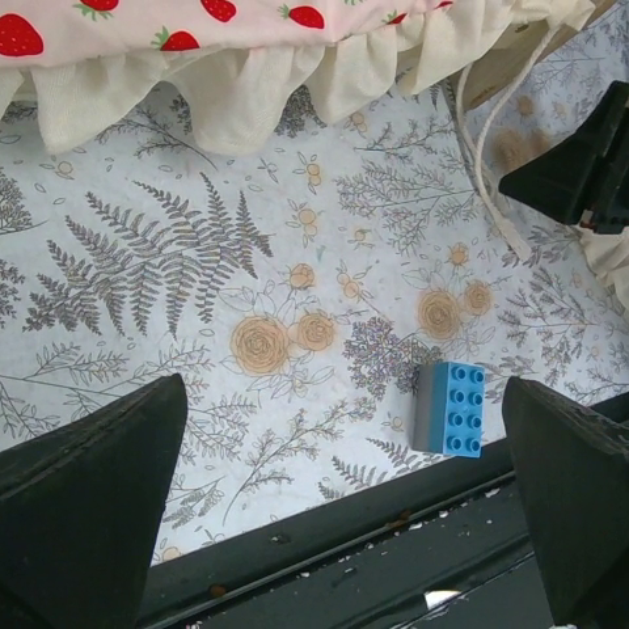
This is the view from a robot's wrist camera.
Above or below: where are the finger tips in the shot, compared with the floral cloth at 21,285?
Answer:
below
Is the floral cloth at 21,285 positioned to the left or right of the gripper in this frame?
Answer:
left
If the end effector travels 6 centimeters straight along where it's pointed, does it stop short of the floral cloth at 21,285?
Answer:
yes
